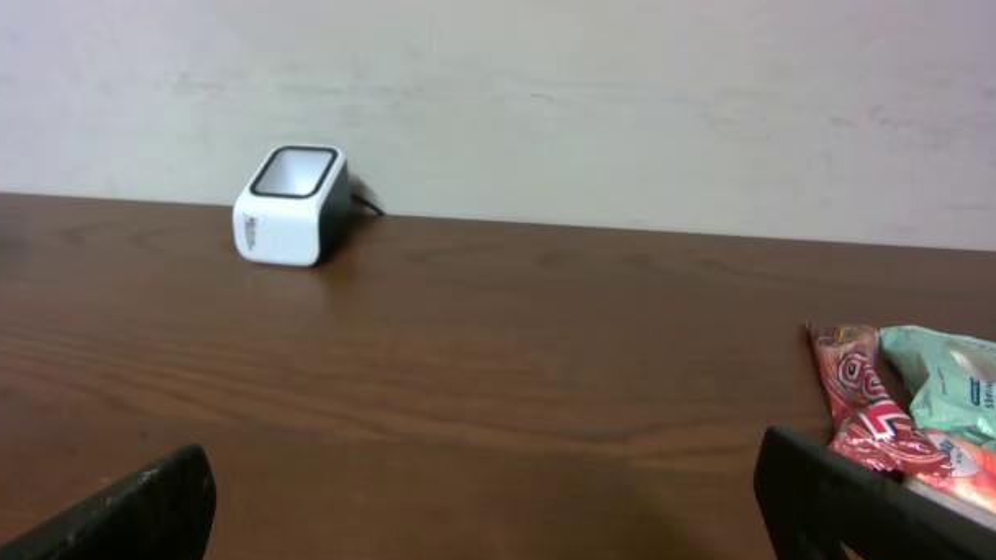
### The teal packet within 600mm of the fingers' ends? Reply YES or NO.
YES

